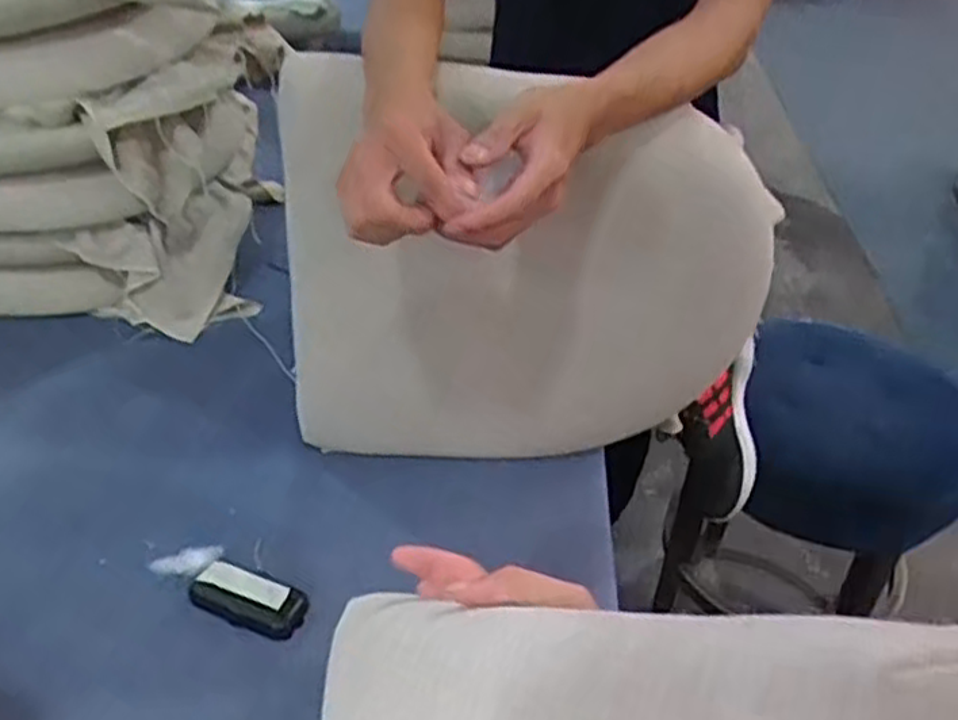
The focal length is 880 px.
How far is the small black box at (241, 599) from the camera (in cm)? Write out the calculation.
Opposite edges: (193, 579), (304, 620)
Physical size ~ 11.0 cm
Size in pixels = sqrt((304 - 193)**2 + (620 - 579)**2) = 118 px
Distance from the camera = focal length * physical size / size in pixels = 880 * 11.0 / 118 = 82.0 cm
